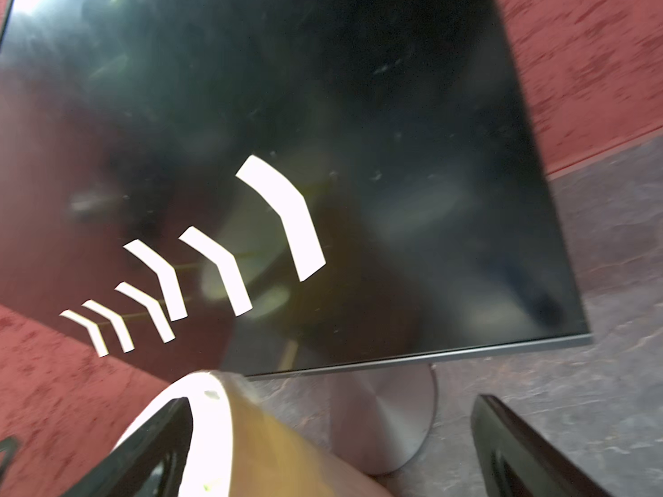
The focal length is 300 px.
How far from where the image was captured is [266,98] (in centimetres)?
13.7

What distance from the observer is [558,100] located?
0.458m

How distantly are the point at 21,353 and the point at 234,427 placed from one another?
28.59 inches

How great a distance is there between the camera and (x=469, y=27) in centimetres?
10.6

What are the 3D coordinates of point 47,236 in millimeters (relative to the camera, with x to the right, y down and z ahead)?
(-248, -10, 258)

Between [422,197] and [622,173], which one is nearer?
[422,197]

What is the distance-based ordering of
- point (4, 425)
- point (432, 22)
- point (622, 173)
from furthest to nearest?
point (4, 425) > point (622, 173) > point (432, 22)

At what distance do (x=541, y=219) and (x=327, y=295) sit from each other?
0.500 ft

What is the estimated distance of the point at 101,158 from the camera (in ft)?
0.599

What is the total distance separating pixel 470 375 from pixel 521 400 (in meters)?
0.067

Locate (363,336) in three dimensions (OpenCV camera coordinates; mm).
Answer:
(31, 78, 289)

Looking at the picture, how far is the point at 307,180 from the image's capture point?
0.167 m

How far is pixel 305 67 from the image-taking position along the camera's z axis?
0.409ft

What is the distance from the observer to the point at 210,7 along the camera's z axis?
0.115 m

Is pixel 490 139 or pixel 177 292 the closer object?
pixel 490 139

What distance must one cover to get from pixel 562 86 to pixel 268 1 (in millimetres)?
513

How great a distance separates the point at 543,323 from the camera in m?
0.226

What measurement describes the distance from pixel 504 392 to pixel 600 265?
0.197 metres

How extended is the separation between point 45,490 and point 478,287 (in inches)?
35.57

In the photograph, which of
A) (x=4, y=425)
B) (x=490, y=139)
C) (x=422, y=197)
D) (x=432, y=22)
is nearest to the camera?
(x=432, y=22)

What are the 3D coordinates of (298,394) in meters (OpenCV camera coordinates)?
(-0.069, 0.279, 0.623)

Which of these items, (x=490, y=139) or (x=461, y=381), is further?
(x=461, y=381)

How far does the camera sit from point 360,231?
18.9cm
